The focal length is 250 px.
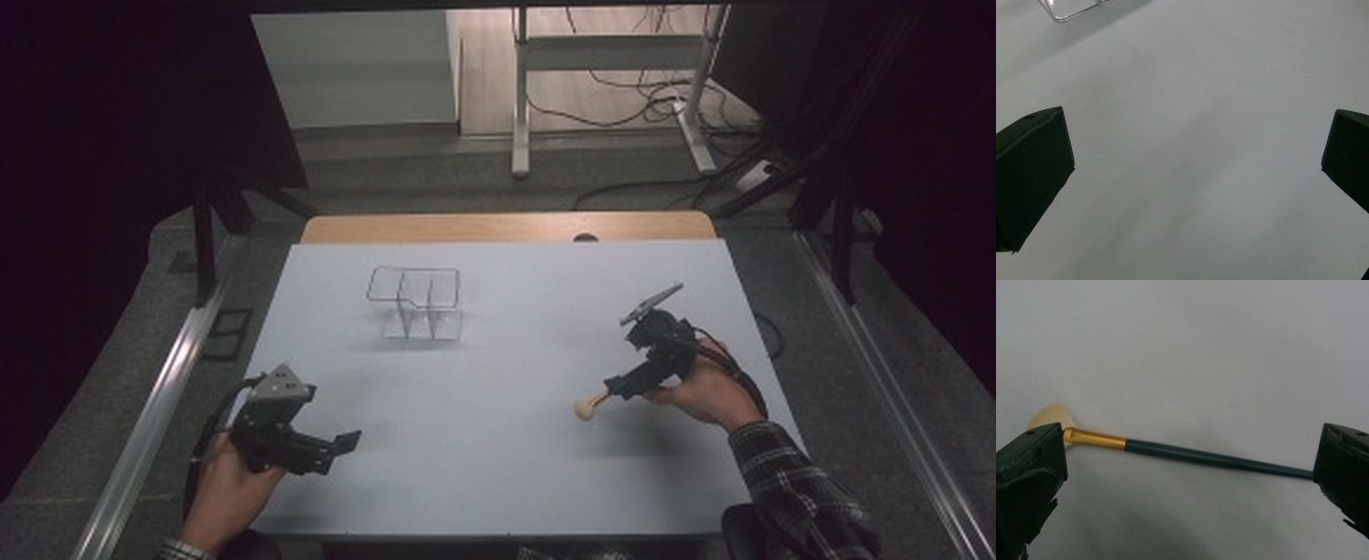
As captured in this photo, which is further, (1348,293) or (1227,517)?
(1348,293)

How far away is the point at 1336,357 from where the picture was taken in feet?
0.523

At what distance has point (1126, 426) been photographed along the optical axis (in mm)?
146

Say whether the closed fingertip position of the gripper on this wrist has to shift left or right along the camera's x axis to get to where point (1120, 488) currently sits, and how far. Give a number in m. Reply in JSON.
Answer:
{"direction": "left", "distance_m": 0.036}

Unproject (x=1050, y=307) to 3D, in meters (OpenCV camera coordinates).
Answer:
(-0.085, -0.072, 0.156)

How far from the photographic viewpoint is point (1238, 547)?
0.457 ft

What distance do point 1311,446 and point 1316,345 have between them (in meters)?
0.062

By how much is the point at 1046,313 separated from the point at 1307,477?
0.186 metres

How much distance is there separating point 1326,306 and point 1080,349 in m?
0.156

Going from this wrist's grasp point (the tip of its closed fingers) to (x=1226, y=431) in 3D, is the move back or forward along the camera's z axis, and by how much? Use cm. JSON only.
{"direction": "forward", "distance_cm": 3.6}

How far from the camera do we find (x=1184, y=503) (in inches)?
5.56

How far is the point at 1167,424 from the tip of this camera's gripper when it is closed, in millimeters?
36

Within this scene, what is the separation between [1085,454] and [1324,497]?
13.6cm

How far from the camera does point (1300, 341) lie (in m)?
0.160

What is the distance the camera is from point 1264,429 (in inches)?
5.90

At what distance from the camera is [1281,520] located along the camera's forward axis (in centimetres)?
14.3

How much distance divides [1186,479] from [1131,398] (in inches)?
2.24

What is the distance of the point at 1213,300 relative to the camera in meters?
0.162

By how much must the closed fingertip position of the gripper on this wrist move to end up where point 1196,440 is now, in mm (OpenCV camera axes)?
(7, 5, 34)

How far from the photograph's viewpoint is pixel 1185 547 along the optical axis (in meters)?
0.138

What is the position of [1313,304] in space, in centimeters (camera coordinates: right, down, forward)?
(8.2, -7.2, 16.4)

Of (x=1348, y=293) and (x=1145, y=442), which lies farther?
(x=1348, y=293)

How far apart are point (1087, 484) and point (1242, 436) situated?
9.2cm

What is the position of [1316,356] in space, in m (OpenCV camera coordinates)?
(0.080, -0.038, 0.159)
